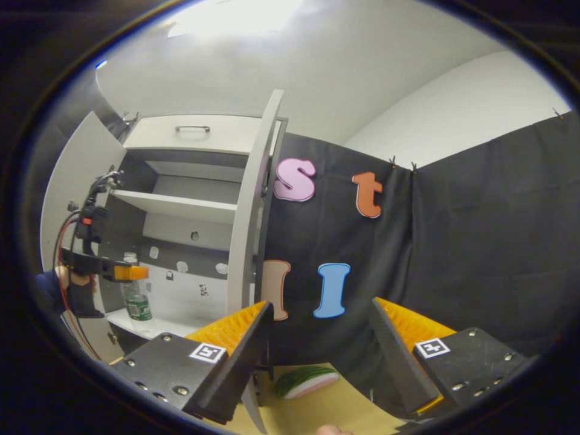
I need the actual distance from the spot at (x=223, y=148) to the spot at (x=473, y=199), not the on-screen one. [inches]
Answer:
roughly 38.7 inches
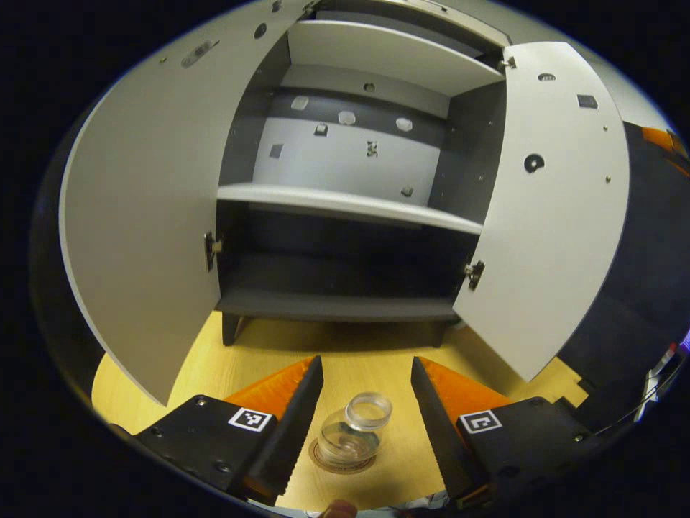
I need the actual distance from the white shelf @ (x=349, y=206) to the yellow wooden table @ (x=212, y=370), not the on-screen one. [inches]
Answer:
roughly 15.8 inches
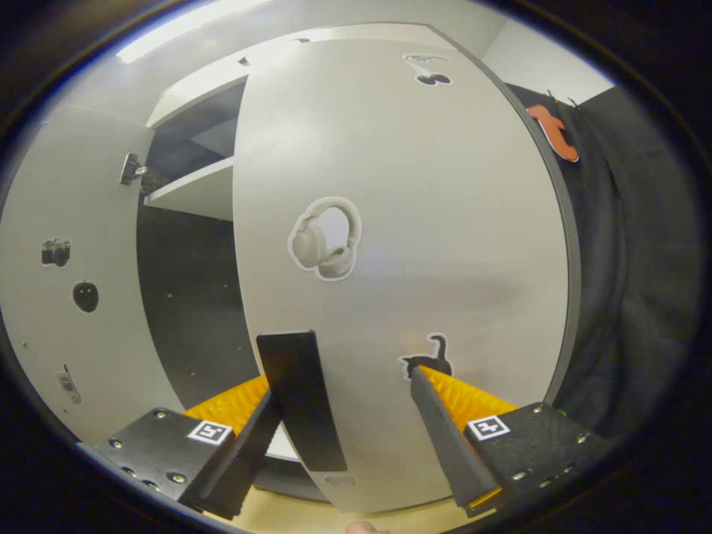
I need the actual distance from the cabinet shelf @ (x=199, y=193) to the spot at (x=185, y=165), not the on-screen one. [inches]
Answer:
roughly 5.0 inches
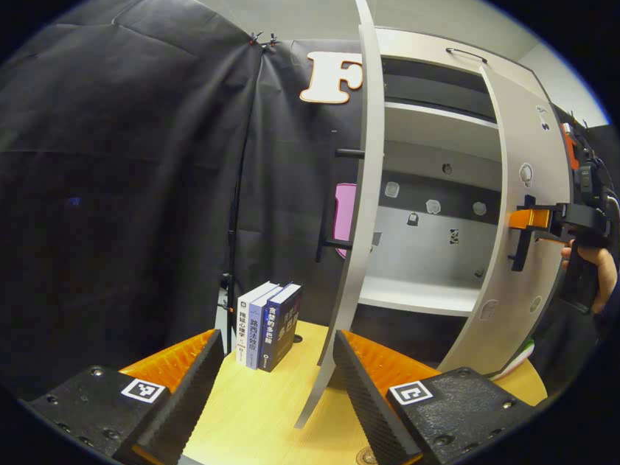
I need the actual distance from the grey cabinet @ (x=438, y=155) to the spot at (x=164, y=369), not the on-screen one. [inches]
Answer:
roughly 30.5 inches
